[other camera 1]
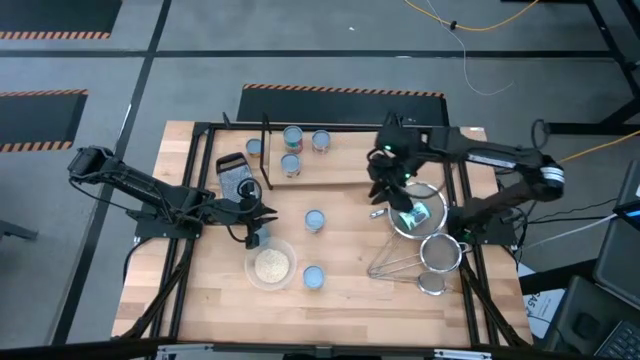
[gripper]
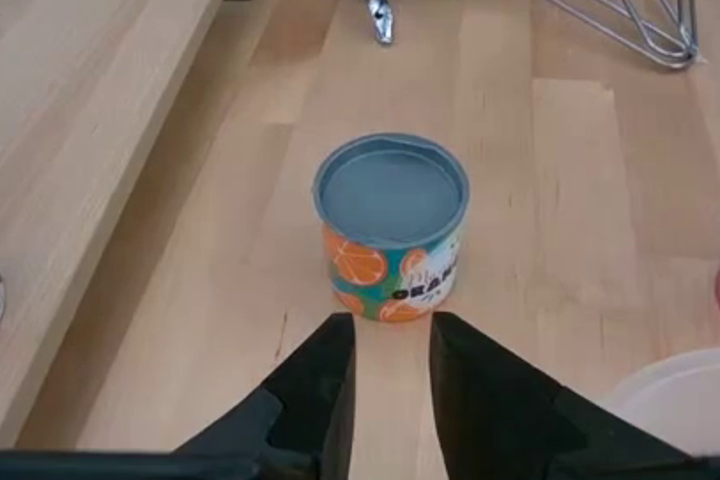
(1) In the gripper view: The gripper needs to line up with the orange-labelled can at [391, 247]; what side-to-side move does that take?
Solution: 1.1 cm to the right.
